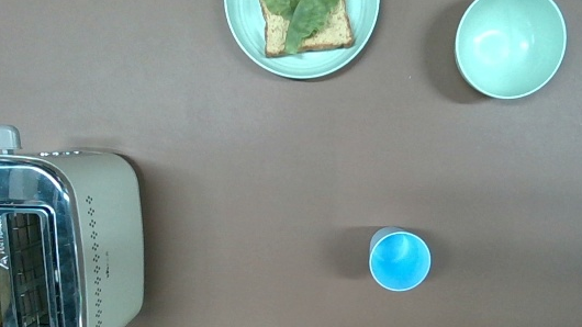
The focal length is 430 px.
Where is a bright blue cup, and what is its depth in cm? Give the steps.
Position in the image: (400, 259)
Opposite edges: (369, 259), (431, 259)
Span in the image = 431 - 369 = 62 px
Physical span ≈ 8.1 cm
Depth = focal length · physical span / span in the image = 430 · 8.1 / 62 = 56.2 cm
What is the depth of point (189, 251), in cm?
62.2
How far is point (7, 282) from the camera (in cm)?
45.3
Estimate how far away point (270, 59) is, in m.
0.56
